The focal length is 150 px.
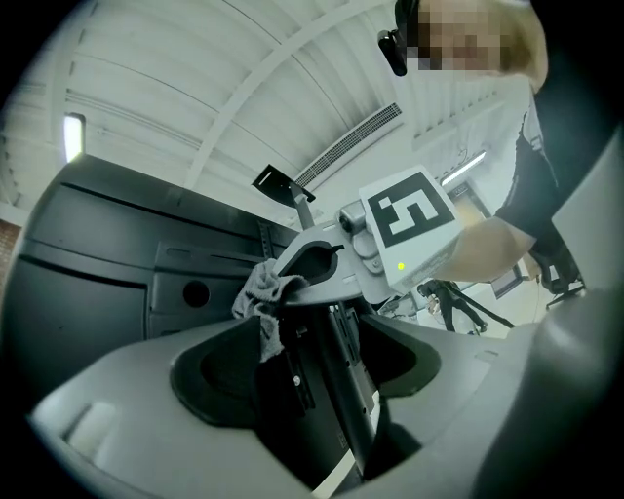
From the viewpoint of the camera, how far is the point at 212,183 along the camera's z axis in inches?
56.48

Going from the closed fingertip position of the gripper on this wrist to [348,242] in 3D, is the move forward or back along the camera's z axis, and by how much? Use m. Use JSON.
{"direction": "forward", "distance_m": 0.039}

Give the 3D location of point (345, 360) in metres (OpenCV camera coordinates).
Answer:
(0.053, 0.178, 0.193)

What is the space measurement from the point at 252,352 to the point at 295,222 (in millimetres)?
2667

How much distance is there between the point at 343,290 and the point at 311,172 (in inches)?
61.77

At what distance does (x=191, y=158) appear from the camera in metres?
1.087

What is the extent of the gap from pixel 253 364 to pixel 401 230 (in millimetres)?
130

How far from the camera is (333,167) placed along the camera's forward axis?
1.439 meters

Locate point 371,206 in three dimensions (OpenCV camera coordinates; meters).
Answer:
(0.051, -0.034, 0.118)

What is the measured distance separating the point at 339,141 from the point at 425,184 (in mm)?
1515

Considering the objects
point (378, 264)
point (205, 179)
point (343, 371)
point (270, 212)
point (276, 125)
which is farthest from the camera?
point (270, 212)

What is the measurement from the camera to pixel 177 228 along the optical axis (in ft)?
0.729

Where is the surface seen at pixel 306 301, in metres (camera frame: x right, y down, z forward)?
(-0.005, 0.055, 0.140)

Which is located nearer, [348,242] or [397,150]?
[348,242]

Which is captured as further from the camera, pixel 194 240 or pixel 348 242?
pixel 194 240

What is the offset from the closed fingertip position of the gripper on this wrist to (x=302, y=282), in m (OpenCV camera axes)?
(-0.016, -0.019, 0.028)

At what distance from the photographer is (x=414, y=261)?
0.274 feet

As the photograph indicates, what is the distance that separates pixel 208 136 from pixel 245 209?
1.125 metres

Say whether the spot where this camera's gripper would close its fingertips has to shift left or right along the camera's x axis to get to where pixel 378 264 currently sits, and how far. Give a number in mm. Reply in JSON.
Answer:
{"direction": "right", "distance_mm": 49}

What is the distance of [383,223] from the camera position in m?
0.107

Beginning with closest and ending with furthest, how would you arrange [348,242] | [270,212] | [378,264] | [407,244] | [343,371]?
1. [407,244]
2. [378,264]
3. [348,242]
4. [343,371]
5. [270,212]

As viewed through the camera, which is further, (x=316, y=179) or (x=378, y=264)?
(x=316, y=179)

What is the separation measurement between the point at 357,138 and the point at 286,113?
27.74 inches

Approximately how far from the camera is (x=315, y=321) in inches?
8.47

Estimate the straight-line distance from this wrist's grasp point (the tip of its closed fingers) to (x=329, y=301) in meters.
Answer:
0.026

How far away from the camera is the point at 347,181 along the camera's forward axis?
1.668 meters

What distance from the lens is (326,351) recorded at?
19.5 centimetres
